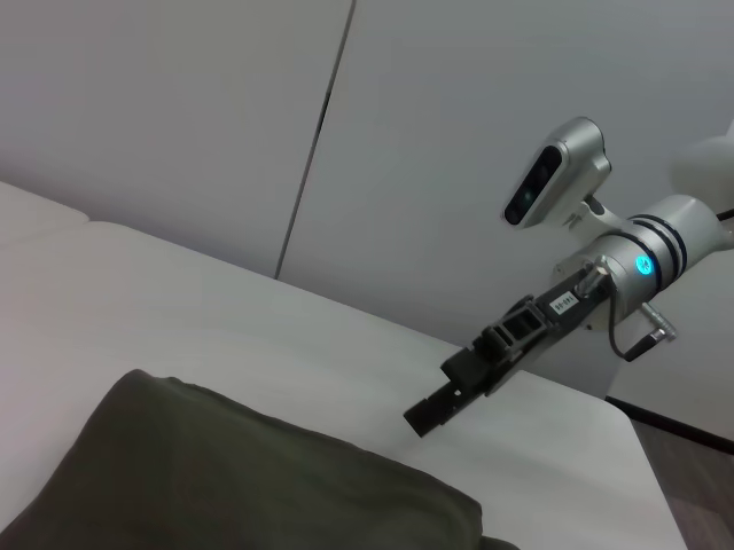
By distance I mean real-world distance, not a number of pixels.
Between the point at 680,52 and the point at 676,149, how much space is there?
0.092 metres

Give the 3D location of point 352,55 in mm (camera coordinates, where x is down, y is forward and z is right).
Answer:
(-231, 723, -7)

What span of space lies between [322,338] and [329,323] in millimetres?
40

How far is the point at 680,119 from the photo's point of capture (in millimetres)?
689

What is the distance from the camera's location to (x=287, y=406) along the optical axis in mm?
499

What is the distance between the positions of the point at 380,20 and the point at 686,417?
8.658 feet

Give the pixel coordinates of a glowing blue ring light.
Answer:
[641, 264]

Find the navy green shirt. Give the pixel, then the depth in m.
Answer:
(247, 474), 0.388 m

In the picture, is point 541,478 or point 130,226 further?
point 130,226

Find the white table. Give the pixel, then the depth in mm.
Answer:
(231, 322), 608 mm

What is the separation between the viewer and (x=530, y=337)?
41.2 centimetres

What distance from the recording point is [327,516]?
0.392m

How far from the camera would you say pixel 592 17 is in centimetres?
67.8

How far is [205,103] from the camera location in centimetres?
76.3

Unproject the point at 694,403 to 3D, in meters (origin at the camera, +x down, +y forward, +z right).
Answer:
(0.501, 2.833, 1.342)

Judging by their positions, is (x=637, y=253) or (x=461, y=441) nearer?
(x=637, y=253)

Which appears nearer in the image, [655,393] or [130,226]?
[130,226]

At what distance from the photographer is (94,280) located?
0.607m

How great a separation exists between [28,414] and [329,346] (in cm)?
27.4

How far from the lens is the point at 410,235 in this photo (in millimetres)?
764
